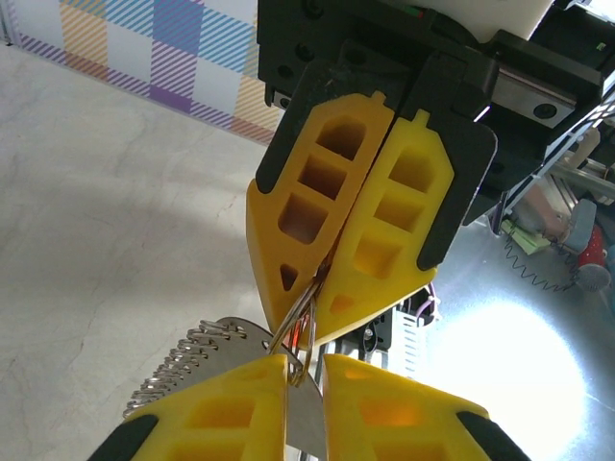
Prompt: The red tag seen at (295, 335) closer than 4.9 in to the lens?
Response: yes

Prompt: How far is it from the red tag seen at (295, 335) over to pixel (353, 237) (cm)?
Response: about 2.8 cm

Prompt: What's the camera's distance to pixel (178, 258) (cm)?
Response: about 47.2 cm

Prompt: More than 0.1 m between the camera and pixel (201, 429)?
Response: no

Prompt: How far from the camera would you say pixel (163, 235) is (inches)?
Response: about 19.2 in

